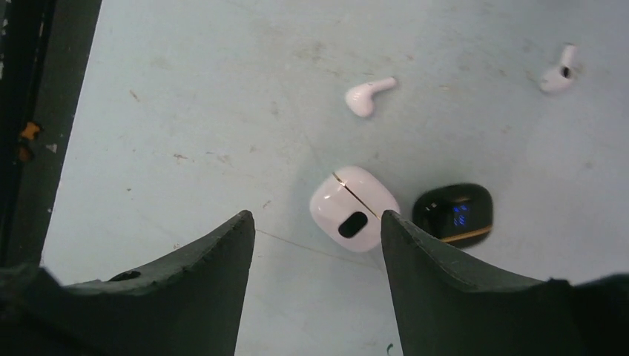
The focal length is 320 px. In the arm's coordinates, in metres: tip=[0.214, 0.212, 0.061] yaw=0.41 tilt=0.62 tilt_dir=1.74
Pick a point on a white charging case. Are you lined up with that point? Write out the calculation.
White charging case: pixel (350, 200)
Where the gripper would land, going straight down: (301, 182)
Error right in the image ≈ 0.026 m
Error up in the image ≈ -0.006 m
Image right, in the arm's axes = (cos(yaw), sin(yaw)) = (cos(0.41), sin(0.41)) = (0.917, 0.399)
Image up, in the arm's axes = (-sin(yaw), cos(yaw)) = (-0.399, 0.917)
Move = error right × image right + error up × image up = 0.026 × (0.917, 0.399) + (-0.006) × (-0.399, 0.917) = (0.026, 0.005) m
Goal = tip + move = (0.214, 0.212) + (0.026, 0.005) = (0.240, 0.217) m
Length of the move = √(0.026² + 0.005²) = 0.026 m
Lined up (within 0.02 m)? 0.026 ≥ 0.02, so no
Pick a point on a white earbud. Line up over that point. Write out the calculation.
White earbud: pixel (359, 94)
Where the gripper would land, going straight down: (301, 182)
Error right in the image ≈ 0.032 m
Error up in the image ≈ 0.054 m
Image right, in the arm's axes = (cos(yaw), sin(yaw)) = (cos(0.41), sin(0.41)) = (0.917, 0.399)
Image up, in the arm's axes = (-sin(yaw), cos(yaw)) = (-0.399, 0.917)
Move = error right × image right + error up × image up = 0.032 × (0.917, 0.399) + 0.054 × (-0.399, 0.917) = (0.008, 0.062) m
Goal = tip + move = (0.214, 0.212) + (0.008, 0.062) = (0.222, 0.274) m
Length of the move = √(0.008² + 0.062²) = 0.063 m
Already lined up (within 0.02 m)? 0.063 ≥ 0.02, so no
